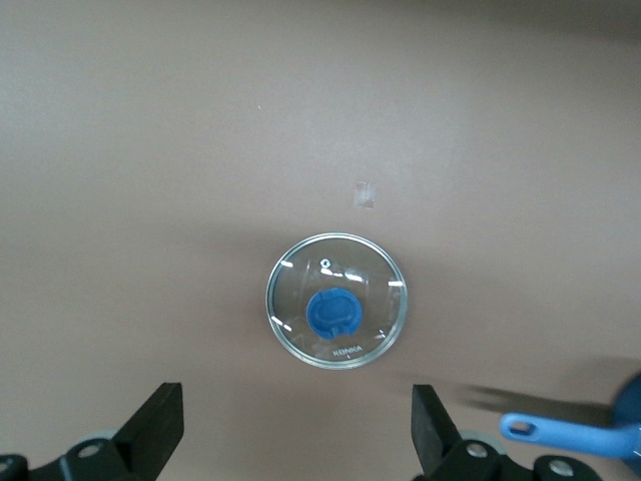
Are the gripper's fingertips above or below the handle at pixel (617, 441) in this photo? above
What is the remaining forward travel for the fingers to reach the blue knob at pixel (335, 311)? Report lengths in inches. 10.6 in
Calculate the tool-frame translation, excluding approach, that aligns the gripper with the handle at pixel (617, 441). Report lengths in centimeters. 31.1 cm right, 15.9 cm down
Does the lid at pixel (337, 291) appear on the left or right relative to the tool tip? right
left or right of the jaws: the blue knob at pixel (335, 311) right
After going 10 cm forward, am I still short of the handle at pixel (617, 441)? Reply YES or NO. YES
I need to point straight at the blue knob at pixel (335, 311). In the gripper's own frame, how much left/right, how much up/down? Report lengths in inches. 0.9 in right, 1.4 in down
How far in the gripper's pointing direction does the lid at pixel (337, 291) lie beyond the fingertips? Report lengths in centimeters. 26.6 cm
